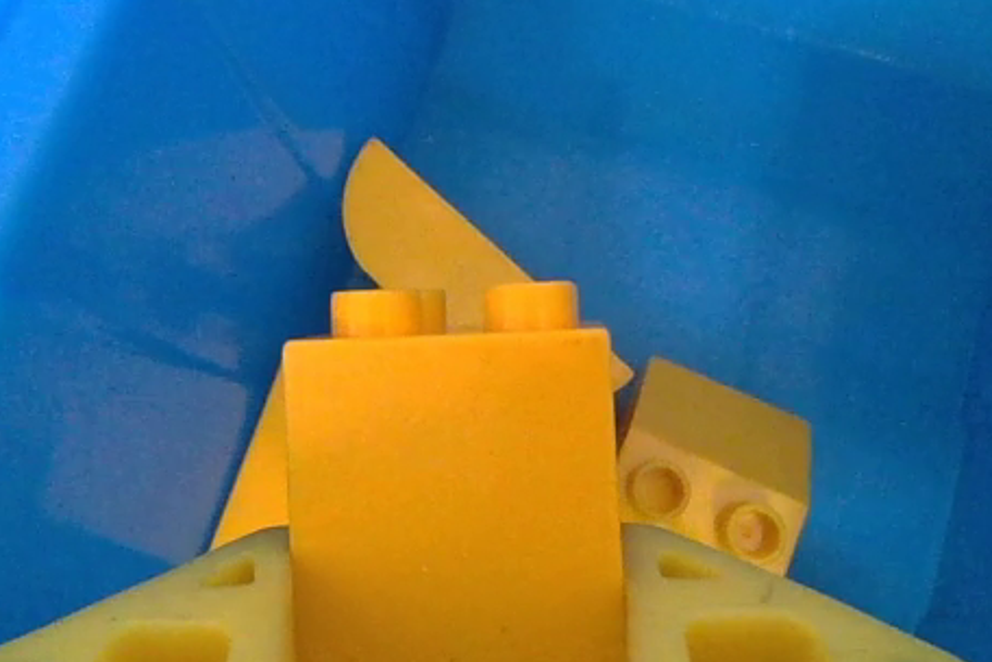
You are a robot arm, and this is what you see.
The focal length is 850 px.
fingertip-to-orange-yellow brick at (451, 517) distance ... 1.9 cm.
